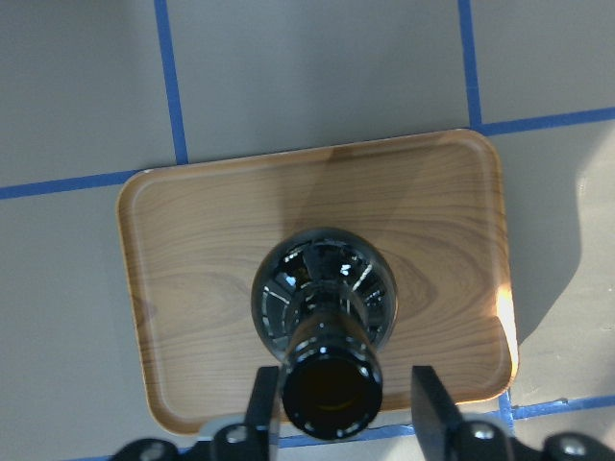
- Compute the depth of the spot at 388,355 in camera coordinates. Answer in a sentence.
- Relative to the camera, the spot at 388,355 sits at a depth of 37.1 centimetres.
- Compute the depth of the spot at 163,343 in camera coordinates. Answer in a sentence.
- Relative to the camera, the spot at 163,343 sits at a depth of 37.6 centimetres.
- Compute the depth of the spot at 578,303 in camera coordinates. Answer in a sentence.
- Relative to the camera, the spot at 578,303 sits at a depth of 37.4 centimetres.
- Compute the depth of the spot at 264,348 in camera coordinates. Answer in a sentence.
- Relative to the camera, the spot at 264,348 sits at a depth of 37.6 centimetres.
